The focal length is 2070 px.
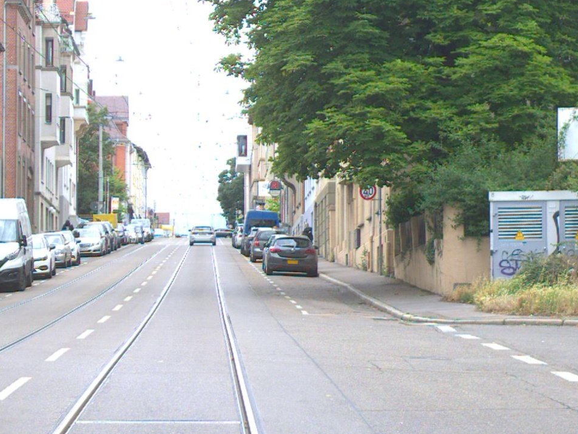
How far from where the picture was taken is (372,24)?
51652 millimetres

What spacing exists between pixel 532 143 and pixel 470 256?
5058 millimetres

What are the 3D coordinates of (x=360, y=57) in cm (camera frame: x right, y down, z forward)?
(179, -400, 5230)

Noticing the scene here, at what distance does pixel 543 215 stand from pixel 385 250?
25626 mm

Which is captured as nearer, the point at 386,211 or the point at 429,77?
the point at 429,77

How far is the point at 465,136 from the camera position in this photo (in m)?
53.3

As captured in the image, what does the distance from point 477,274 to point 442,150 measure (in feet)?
14.4

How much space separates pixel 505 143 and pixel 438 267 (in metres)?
4.73

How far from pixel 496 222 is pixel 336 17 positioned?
8.80 metres

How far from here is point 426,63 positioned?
50.8 meters

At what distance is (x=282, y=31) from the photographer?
54532 mm

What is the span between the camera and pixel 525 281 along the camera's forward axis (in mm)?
43045

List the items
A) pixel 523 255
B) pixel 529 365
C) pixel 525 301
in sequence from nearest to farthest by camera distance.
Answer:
pixel 529 365 → pixel 525 301 → pixel 523 255

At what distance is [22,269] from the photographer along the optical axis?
57019mm

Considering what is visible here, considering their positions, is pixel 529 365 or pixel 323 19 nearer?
pixel 529 365

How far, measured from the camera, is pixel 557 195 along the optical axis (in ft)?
152

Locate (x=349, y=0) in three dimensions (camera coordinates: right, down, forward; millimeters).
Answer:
(1721, -6166, 59731)

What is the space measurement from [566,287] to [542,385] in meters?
19.0

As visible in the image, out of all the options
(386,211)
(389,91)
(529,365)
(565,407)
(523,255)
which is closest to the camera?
(565,407)

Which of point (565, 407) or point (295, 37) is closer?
point (565, 407)

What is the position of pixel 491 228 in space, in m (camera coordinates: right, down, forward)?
(4.74, 0.26, 48.56)

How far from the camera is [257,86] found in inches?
2301

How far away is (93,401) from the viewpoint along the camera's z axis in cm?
1903
